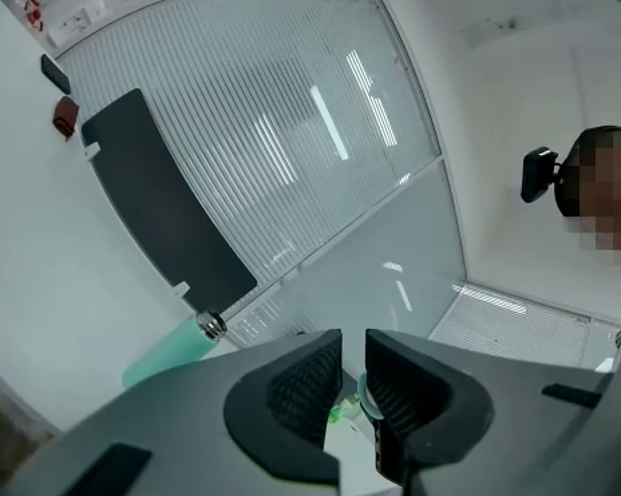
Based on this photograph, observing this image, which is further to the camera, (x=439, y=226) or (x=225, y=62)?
(x=439, y=226)

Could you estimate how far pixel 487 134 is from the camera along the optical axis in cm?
88.5

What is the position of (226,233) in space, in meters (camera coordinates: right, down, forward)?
(-0.306, -0.051, 0.736)

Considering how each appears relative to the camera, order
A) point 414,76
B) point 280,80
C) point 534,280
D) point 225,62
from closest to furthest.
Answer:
1. point 225,62
2. point 280,80
3. point 414,76
4. point 534,280

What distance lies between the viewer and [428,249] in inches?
48.26

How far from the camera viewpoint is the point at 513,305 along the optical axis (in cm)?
114.3

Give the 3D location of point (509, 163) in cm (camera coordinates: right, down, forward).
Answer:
(127.9, -55.2, 86.0)

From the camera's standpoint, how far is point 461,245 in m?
1.424

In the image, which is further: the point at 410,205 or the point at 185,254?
the point at 410,205

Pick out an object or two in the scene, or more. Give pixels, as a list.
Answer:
- bottle [175, 354]

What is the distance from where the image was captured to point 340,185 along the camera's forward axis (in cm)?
87.6

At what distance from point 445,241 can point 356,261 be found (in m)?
0.840

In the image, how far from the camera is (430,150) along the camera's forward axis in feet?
3.502

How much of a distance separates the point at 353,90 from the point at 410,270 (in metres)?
1.089

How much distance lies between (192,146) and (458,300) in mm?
2152

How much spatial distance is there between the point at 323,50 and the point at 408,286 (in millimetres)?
1416

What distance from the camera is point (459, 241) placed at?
1402mm

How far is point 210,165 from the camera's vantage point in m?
0.664
